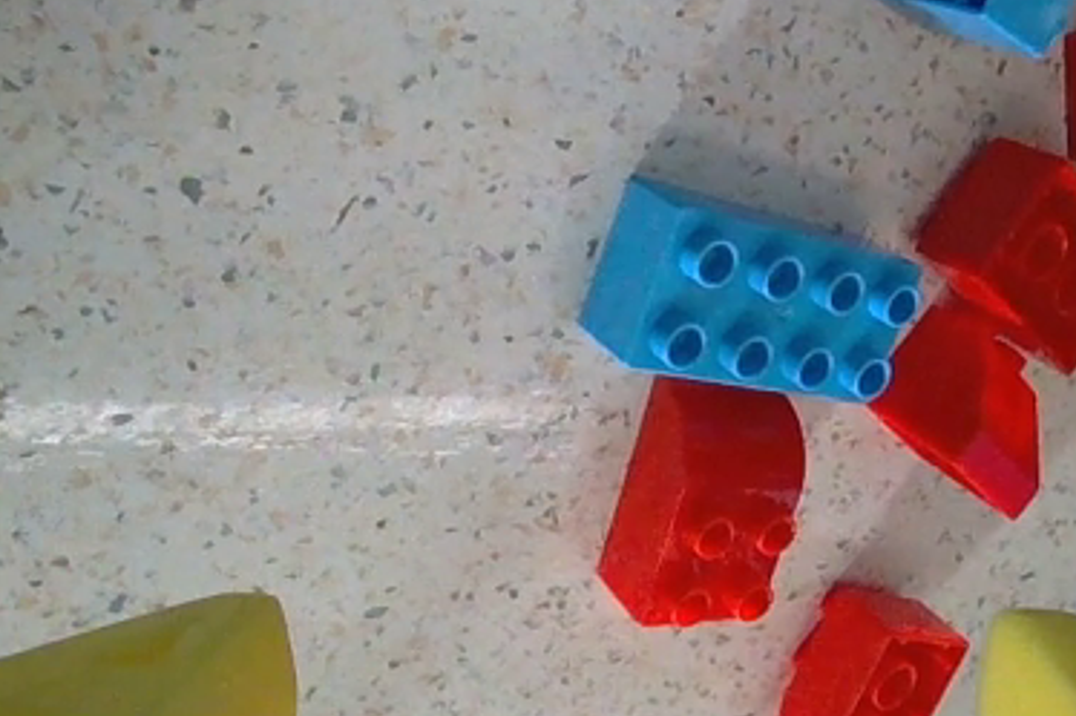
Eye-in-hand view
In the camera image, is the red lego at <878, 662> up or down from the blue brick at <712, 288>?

down

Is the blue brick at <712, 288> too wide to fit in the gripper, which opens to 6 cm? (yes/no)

no

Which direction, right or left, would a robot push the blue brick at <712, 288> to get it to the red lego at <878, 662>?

right

